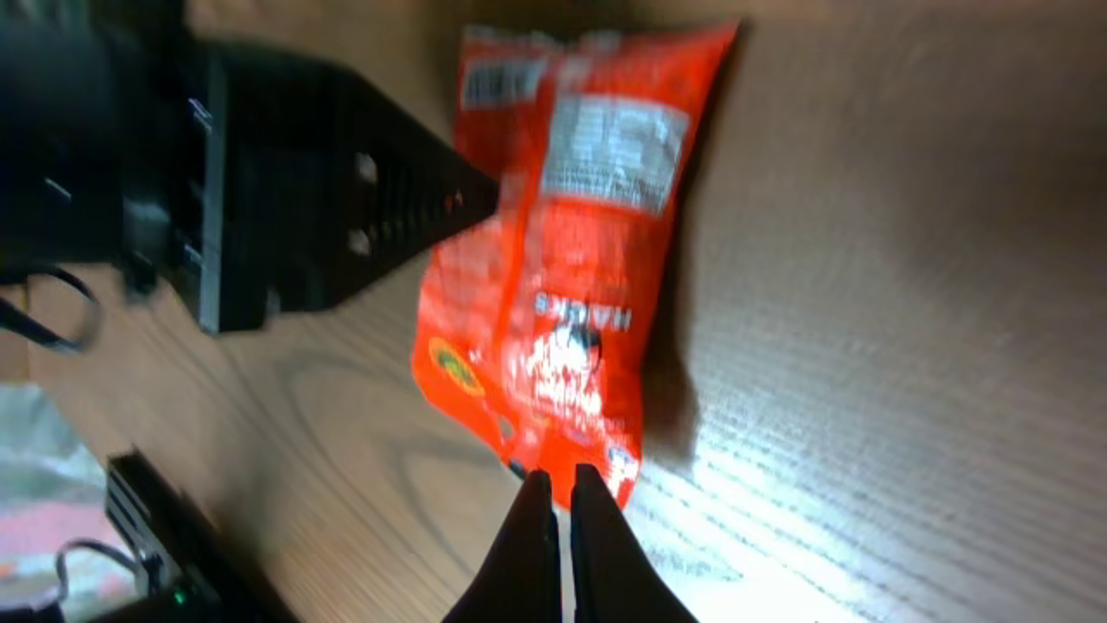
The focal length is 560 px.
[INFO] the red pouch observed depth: 18 cm.
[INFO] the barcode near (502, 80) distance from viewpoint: 20 cm.
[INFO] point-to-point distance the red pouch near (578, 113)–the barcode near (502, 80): 4 cm.
